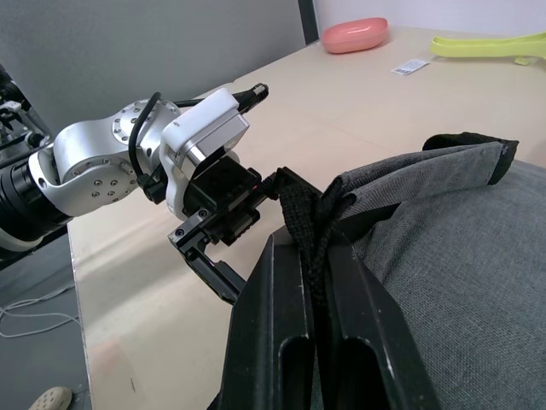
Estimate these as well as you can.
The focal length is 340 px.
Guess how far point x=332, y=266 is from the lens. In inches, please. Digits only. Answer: 2.8
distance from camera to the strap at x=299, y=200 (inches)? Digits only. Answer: 3.3
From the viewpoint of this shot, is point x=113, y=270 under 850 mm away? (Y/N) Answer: Y.
